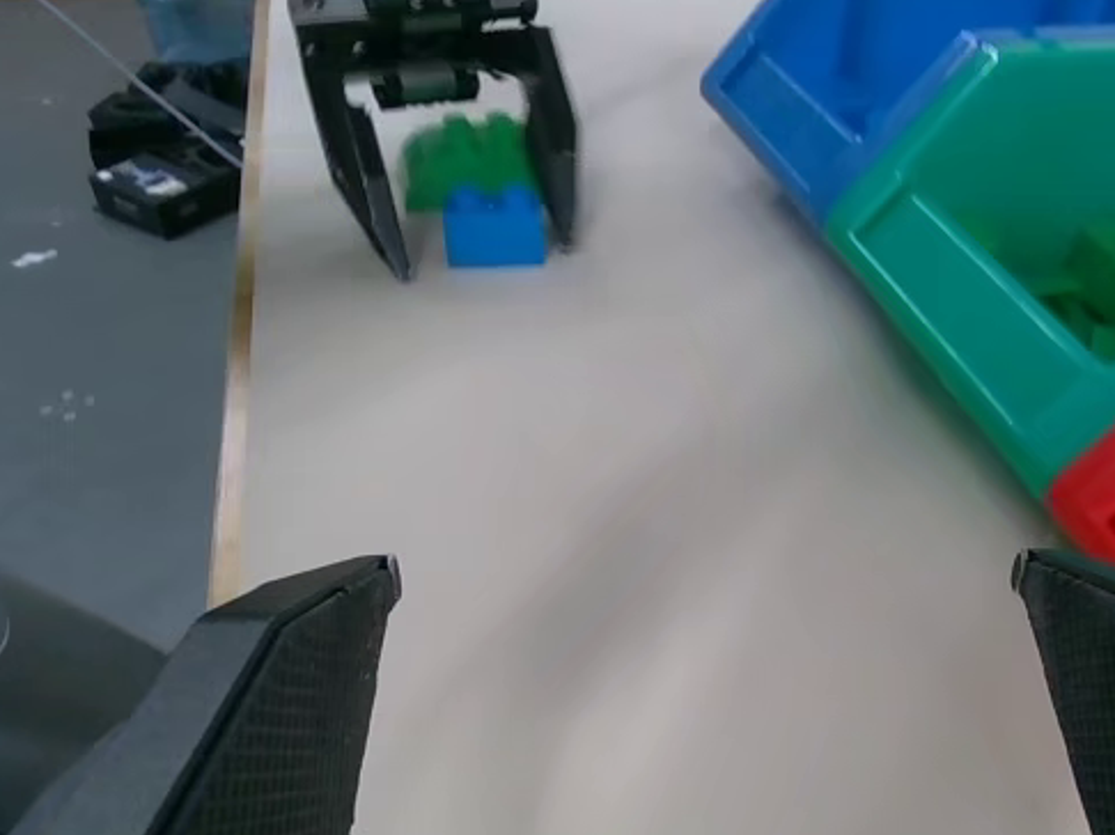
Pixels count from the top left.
the small blue block at 494,230 span across (centimeters)	2.2
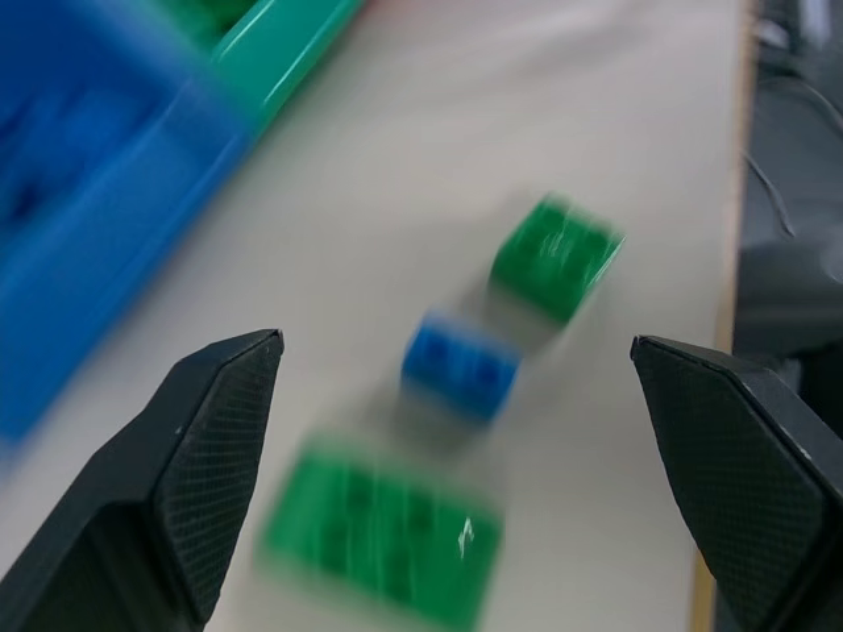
the green block at 551,262 span across (centimeters)	3.3
